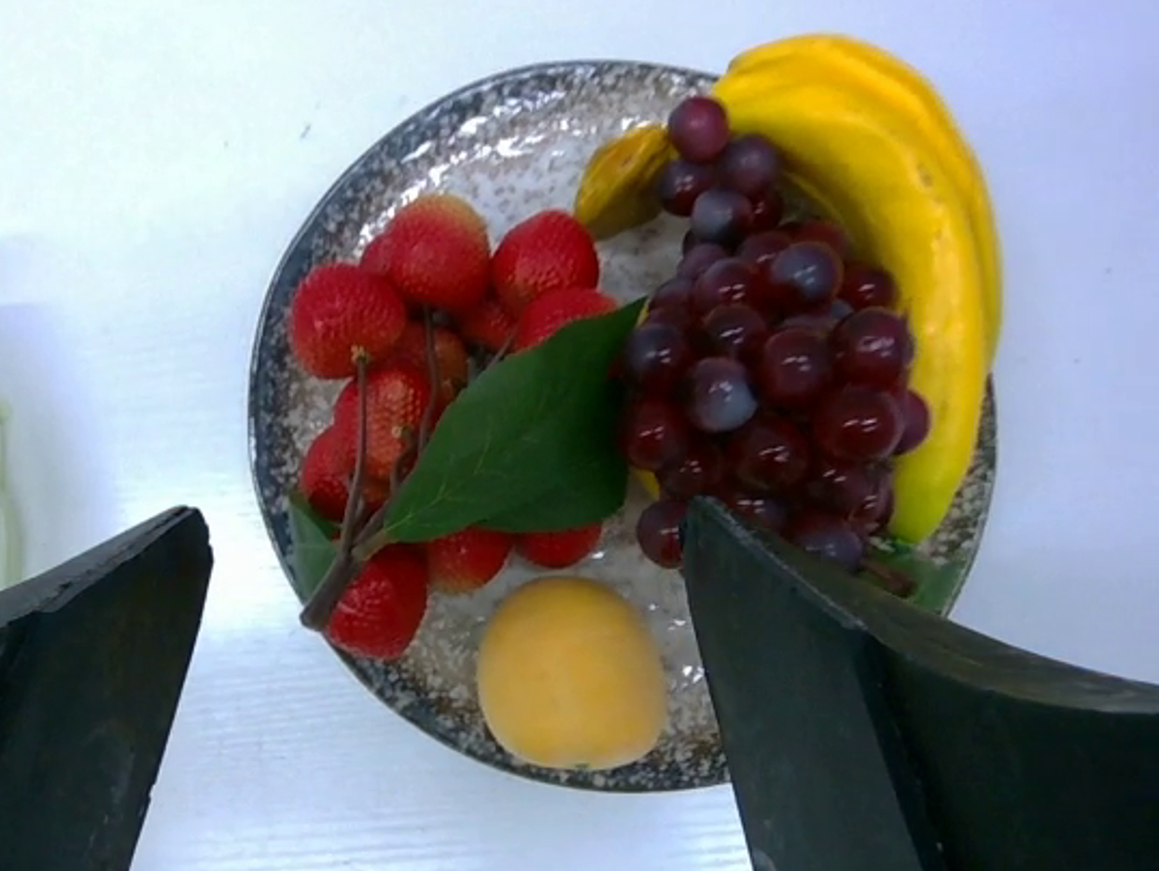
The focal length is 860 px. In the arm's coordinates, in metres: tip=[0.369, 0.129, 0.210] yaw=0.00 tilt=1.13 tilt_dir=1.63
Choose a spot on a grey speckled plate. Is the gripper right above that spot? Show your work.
Grey speckled plate: pixel (427, 126)
Where the gripper would land: (517, 581)
Offset right in the picture ≈ -0.031 m
Offset up in the picture ≈ 0.180 m
Picture right, in the arm's axes = (cos(yaw), sin(yaw)) = (cos(0.00), sin(0.00)) = (1.000, 0.000)
Picture up, in the arm's axes = (-sin(yaw), cos(yaw)) = (0.000, 1.000)
Move = offset right × picture right + offset up × picture up = -0.031 × (1.000, 0.000) + 0.180 × (0.000, 1.000) = (-0.031, 0.180) m
Goal = tip + move = (0.369, 0.129) + (-0.031, 0.180) = (0.338, 0.309) m
Length of the move = √((-0.031)² + 0.180²) = 0.183 m
Lined up (within 0.02 m)? 0.183 ≥ 0.02, so no
